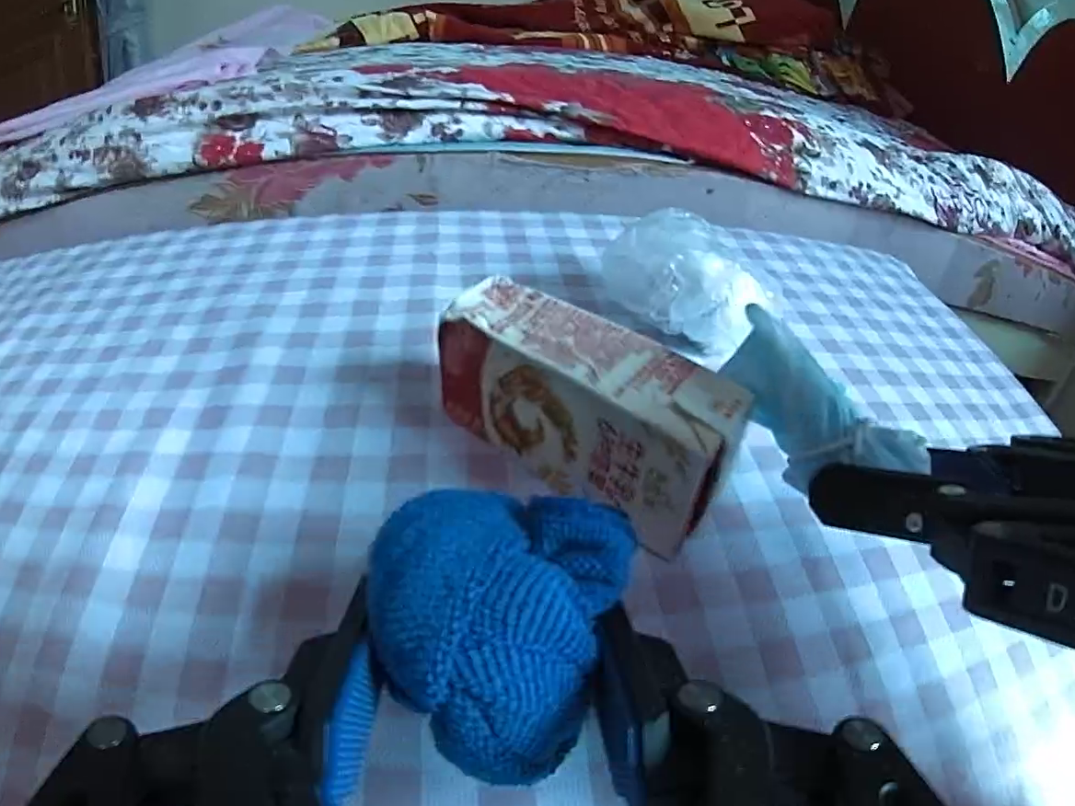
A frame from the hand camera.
Q: Does the balled blue knitted cloth @ column 487, row 590 have a width smaller than 3 inches?
A: Yes
Q: If the robot picked up the balled blue knitted cloth @ column 487, row 590, which horizontal direction would it need to carry it to reach the pink-and-white checked cloth @ column 57, row 489?
A: left
Q: Depth check: is the balled blue knitted cloth @ column 487, row 590 closer to or farther from the camera than the pink-and-white checked cloth @ column 57, row 489 is? Answer closer or farther.
A: closer
